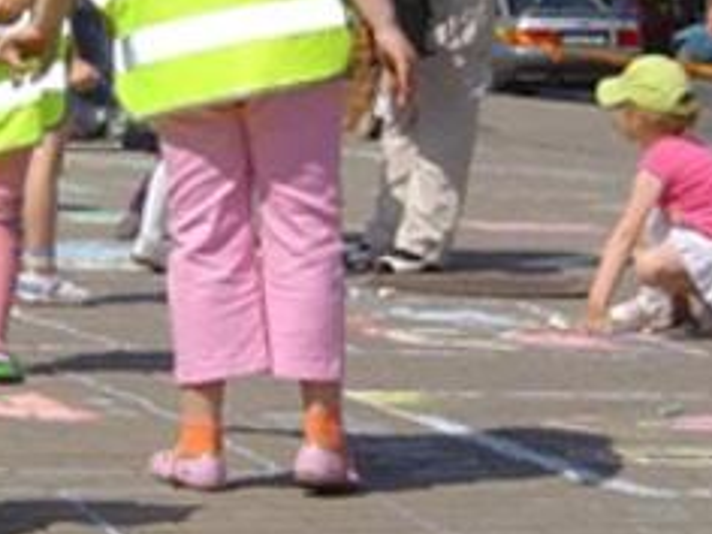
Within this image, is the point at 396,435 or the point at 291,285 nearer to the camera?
the point at 291,285

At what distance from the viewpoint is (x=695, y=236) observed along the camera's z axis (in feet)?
36.1

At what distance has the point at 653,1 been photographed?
232ft

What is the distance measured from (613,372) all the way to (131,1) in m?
3.24

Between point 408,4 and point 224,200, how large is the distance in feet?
15.8

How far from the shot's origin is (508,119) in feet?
90.0

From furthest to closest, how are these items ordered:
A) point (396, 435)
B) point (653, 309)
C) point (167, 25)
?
point (653, 309) > point (396, 435) > point (167, 25)

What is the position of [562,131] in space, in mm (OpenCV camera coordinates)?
(1646, -1080, 25823)

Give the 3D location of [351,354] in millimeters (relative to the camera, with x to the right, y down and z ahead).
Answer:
(-15, 289, 10626)

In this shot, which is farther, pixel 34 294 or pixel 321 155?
pixel 34 294

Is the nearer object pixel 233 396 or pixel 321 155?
pixel 321 155

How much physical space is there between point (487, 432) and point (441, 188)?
3.89m

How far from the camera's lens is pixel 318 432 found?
769 centimetres

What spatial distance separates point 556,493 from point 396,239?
510 cm

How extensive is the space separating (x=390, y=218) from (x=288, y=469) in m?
5.05

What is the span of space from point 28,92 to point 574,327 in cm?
298

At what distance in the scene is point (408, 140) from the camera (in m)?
12.7

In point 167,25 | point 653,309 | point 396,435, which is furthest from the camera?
point 653,309

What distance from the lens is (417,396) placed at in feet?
31.8

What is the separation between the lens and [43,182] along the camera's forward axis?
10.9 m

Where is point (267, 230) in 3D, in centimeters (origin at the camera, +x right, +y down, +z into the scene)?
(-21, -9, 758)

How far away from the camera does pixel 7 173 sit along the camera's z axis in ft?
30.9

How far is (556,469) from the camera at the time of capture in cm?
839
